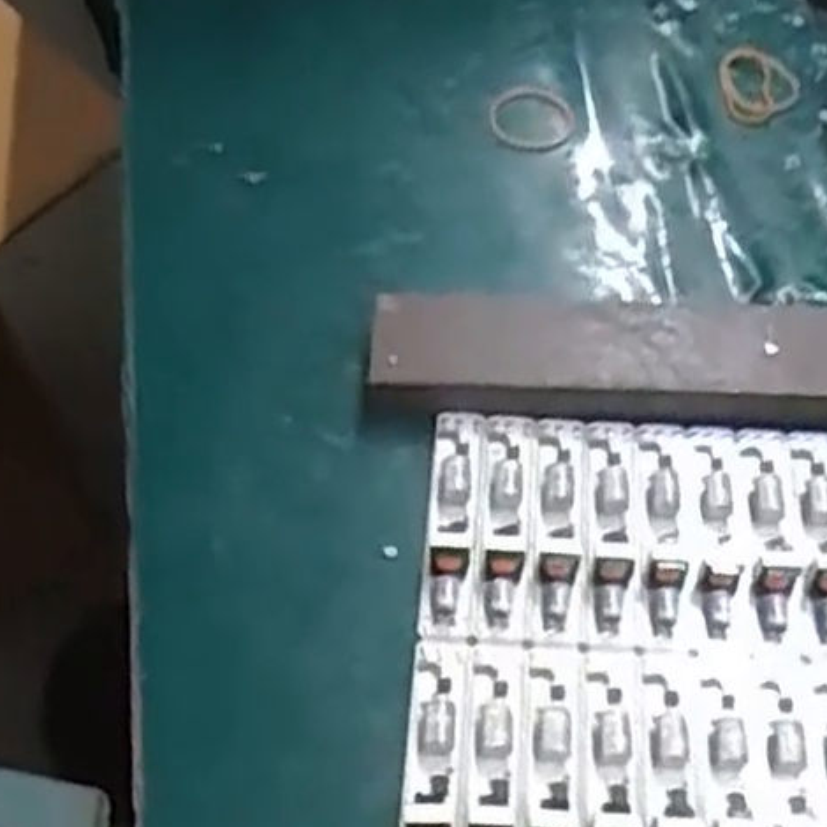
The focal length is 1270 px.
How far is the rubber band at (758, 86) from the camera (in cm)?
46.4
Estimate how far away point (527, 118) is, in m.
0.456
